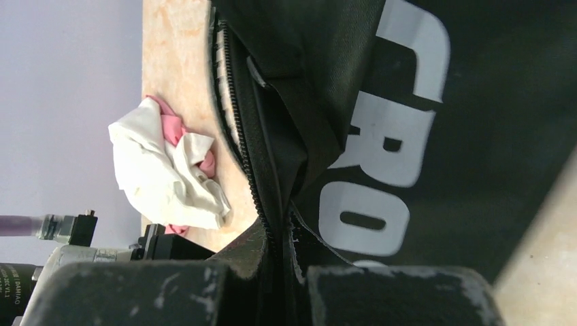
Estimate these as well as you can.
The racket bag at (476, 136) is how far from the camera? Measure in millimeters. 205 mm or so.
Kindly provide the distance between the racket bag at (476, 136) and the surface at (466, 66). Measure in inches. Roughly 1.9 in in a straight line.
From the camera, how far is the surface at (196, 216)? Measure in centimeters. About 43.6 cm from the camera.
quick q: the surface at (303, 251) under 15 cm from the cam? yes
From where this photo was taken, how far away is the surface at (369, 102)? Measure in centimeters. It's 23.5 cm away.
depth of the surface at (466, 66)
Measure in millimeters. I'd estimate 201 mm.
